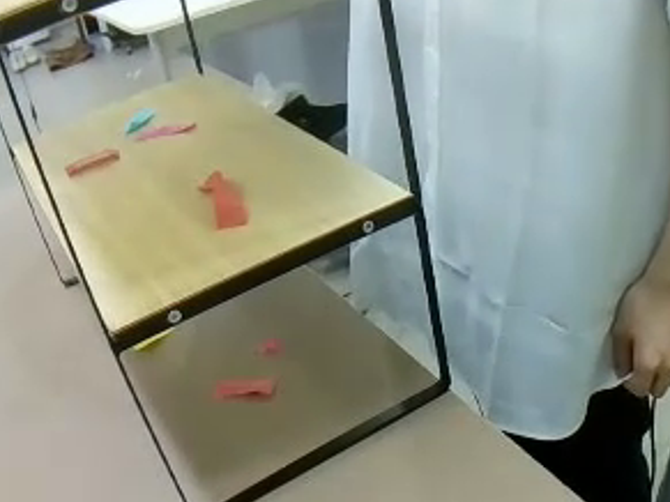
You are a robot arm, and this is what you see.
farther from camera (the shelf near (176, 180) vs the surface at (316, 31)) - the surface at (316, 31)
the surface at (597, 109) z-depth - 0.62 m
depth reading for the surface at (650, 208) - 0.66 m
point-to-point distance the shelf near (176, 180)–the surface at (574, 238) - 0.33 m
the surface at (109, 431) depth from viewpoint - 0.63 m
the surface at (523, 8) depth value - 0.61 m
